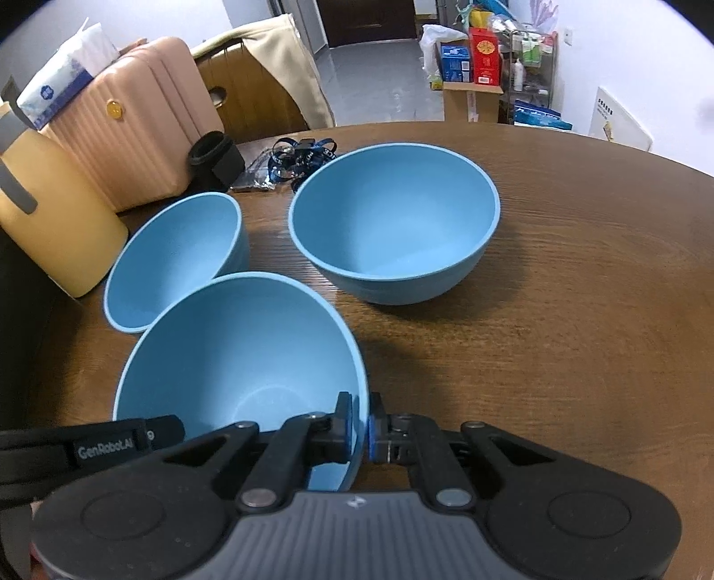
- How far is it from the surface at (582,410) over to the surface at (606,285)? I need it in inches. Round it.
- 5 in or so.
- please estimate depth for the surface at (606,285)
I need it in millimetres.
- Somewhere near 228 mm.
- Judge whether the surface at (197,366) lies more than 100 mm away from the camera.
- yep
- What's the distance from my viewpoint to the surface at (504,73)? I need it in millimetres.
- 1259 mm.
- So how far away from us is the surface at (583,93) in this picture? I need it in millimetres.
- Maybe 920 mm.
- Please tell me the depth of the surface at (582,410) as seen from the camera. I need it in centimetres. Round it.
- Estimated at 19 cm.
